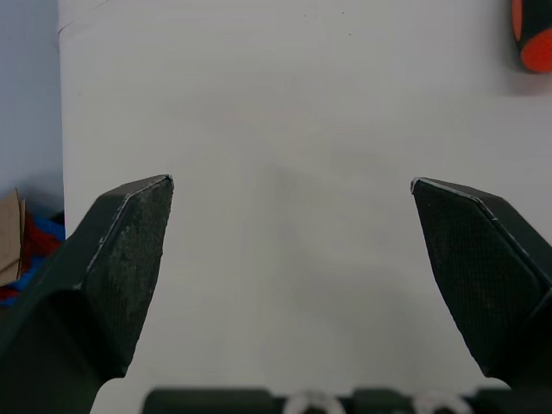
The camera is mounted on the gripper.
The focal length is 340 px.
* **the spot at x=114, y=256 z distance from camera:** 2.4 in
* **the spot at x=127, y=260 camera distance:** 2.6 in
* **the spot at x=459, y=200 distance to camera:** 3.0 in
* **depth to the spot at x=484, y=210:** 2.7 in
